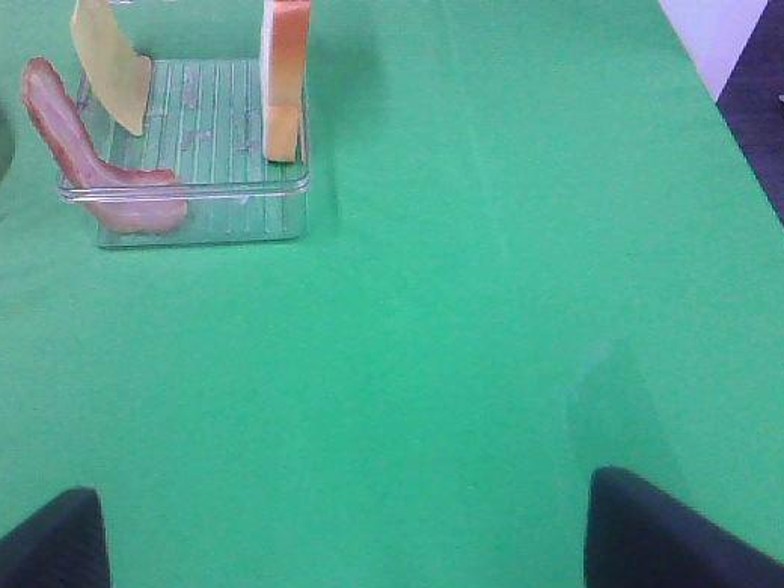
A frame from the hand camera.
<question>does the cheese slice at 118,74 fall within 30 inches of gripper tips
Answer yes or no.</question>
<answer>Yes.</answer>
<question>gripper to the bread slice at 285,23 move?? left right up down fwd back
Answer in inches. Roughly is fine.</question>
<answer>Left: 1 inch, then up: 3 inches, then forward: 12 inches.</answer>
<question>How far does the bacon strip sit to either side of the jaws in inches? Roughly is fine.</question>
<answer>Left: 5 inches.</answer>
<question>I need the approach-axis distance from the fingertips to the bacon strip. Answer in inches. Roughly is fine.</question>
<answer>12 inches.</answer>
